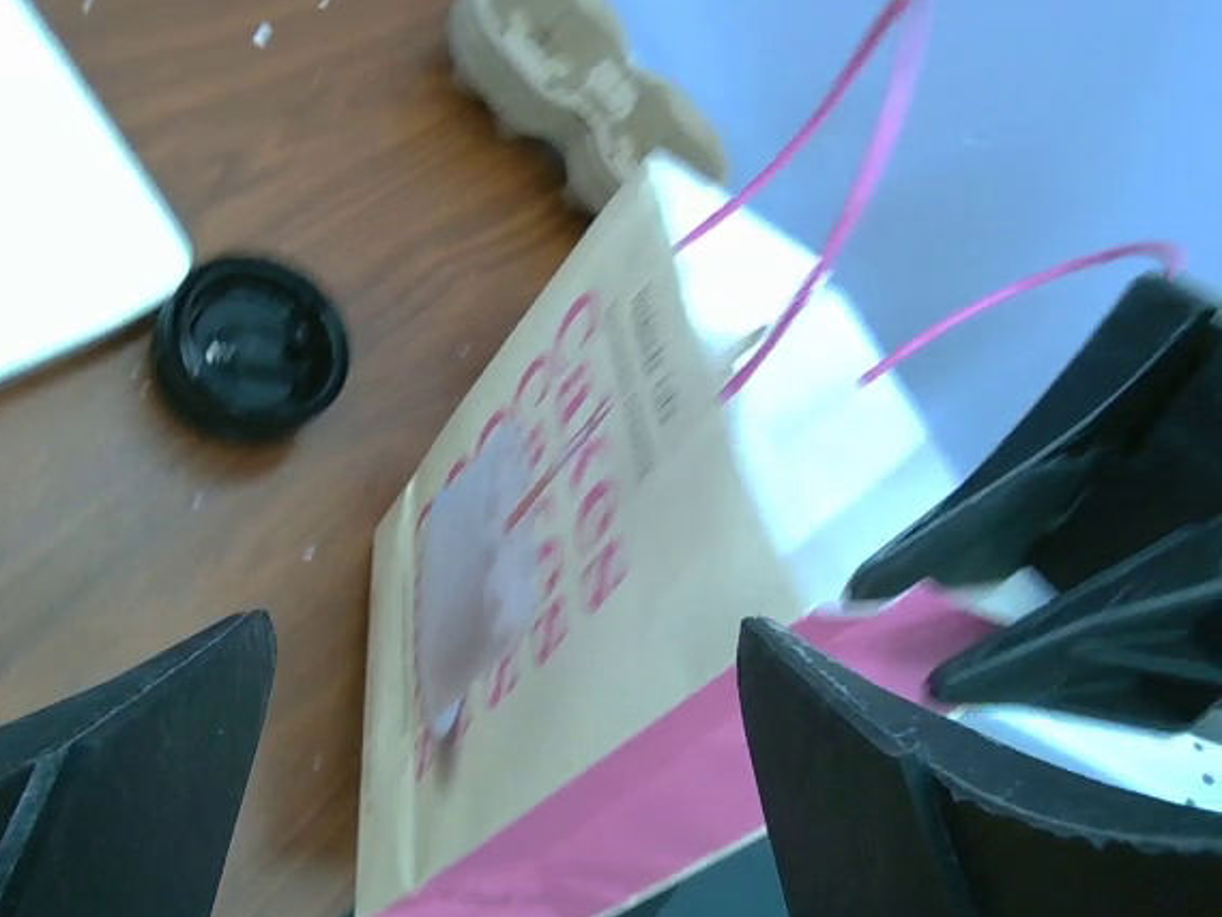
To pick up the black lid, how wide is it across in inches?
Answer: Roughly 3.6 inches
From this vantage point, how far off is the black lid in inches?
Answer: Roughly 16.6 inches
